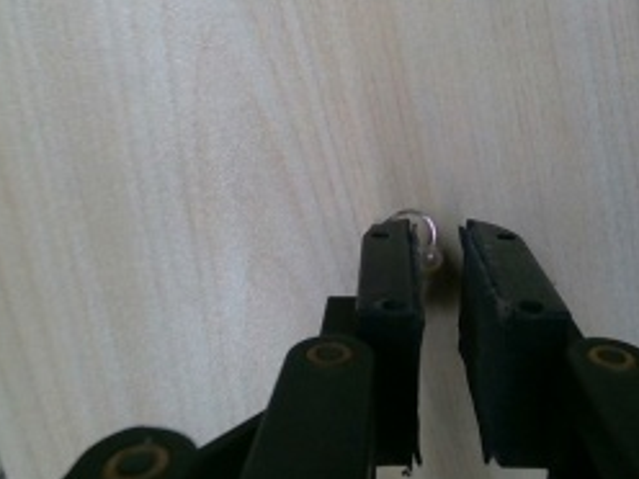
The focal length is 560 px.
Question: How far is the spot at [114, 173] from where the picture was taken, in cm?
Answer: 12.1 cm

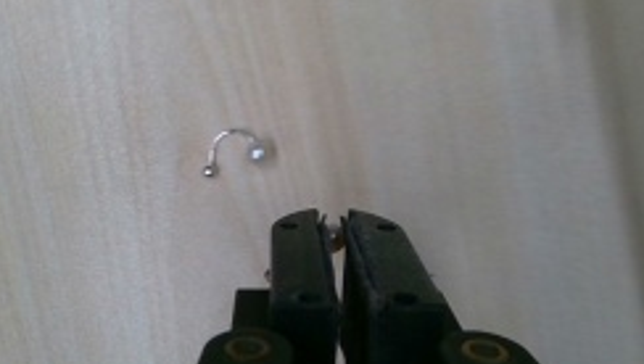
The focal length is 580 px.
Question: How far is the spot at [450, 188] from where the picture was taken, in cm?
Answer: 13.1 cm

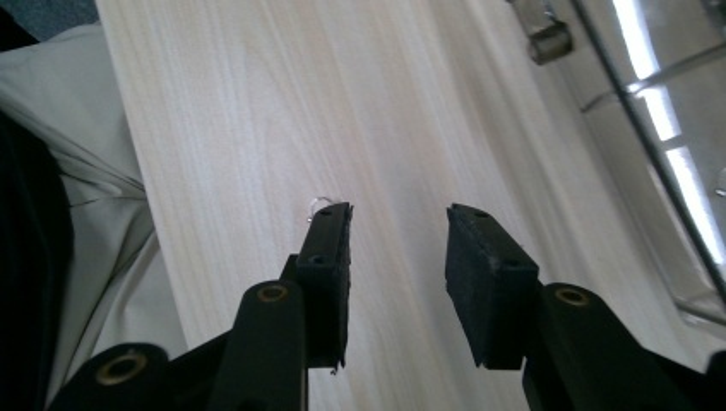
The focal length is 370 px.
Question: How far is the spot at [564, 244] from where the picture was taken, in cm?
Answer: 15.5 cm

